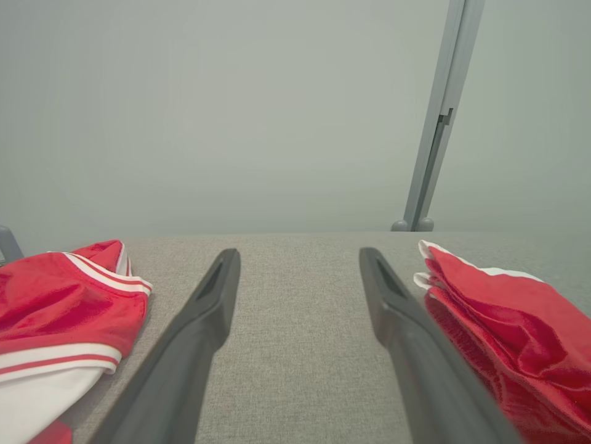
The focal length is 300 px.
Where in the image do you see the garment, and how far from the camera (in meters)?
[534,345], 0.153 meters

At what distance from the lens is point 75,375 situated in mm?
195

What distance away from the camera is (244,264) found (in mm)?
359

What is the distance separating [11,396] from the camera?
6.84 inches

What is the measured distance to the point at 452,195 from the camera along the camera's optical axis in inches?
28.99

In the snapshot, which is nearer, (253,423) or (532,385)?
(532,385)

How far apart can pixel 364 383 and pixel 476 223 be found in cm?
71.4

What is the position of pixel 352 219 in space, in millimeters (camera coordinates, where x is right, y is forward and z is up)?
(143, 744, 6)

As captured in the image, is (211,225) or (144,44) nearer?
(144,44)

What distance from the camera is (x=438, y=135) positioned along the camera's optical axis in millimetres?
667

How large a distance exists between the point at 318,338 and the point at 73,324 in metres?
0.191

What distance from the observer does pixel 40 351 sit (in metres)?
0.191

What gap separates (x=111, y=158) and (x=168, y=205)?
14.8 cm

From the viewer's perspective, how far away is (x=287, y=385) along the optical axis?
21.5cm

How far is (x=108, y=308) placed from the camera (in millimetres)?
264

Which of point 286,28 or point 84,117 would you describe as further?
point 84,117

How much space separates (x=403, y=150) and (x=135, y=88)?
0.561 metres

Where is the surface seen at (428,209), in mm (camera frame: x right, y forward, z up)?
(340, 755, 30)
